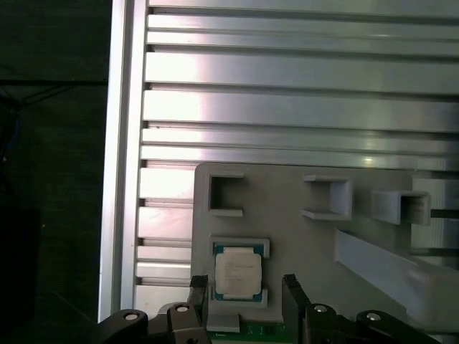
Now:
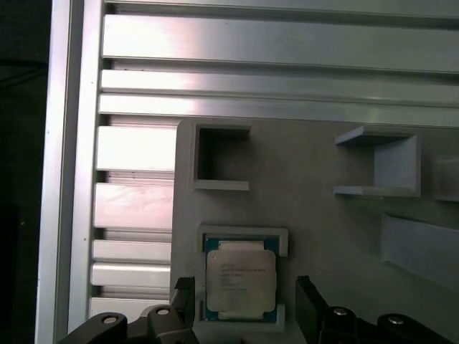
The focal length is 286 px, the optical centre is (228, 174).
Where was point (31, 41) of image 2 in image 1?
[50, 59]
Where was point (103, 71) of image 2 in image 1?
[143, 129]
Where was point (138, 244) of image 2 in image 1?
[168, 249]
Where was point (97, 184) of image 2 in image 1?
[139, 208]
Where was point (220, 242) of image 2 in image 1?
[224, 248]
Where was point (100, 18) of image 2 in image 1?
[141, 93]
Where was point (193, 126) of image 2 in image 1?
[207, 175]
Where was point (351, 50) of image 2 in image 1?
[315, 114]
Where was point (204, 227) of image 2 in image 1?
[214, 238]
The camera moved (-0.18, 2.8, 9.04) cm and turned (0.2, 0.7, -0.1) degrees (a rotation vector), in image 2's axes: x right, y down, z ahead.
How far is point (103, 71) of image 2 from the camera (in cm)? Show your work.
Match in image 1: (143, 129)
Lens distortion: small
Corrected for the turn = (143, 129) rotated by (-0.2, -0.7, 0.1) degrees = (139, 130)
Disparity in y = 130 − 71 = 59 px
Pixels from centre = 130 − 174 = -44 px
Depth = (focal length × move down − pixels from centre × move ahead) / disparity = (286 × 2.8 − (-44) × 9.04) / 59 = (800.8 − (-397.76)) / 59 = 1198.56 / 59 = 20.3 cm
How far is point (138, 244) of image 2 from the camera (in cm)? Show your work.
Match in image 1: (168, 249)
Lens distortion: small
Corrected for the turn = (168, 249) rotated by (-0.2, -0.7, 0.1) degrees = (164, 250)
Disparity in x = 164 − 138 = 26 px
Pixels from centre = 164 − 228 = -64 px
Depth = (focal length × move right − pixels from centre × move ahead) / disparity = (286 × (-0.18) − (-64) × 9.04) / 26 = (-51.48 − (-578.56)) / 26 = 527.08 / 26 = 20.3 cm
